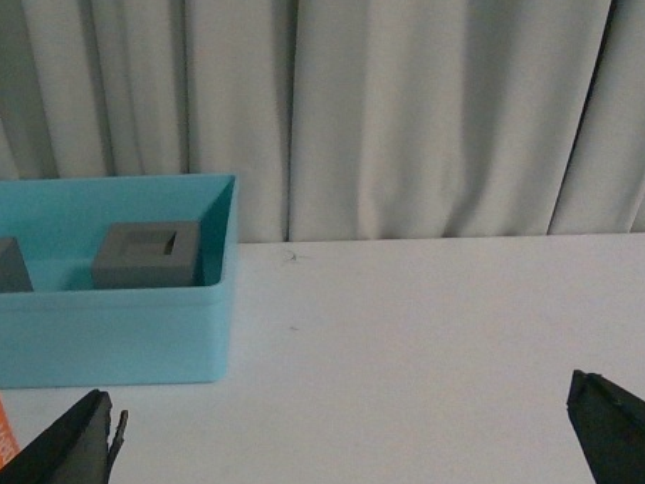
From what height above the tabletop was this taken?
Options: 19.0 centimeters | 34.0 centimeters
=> 34.0 centimeters
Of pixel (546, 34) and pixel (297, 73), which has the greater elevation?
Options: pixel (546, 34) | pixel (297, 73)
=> pixel (546, 34)
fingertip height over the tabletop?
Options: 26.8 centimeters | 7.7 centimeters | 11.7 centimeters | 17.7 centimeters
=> 26.8 centimeters
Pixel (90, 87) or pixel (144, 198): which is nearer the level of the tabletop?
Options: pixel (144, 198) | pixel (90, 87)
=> pixel (144, 198)
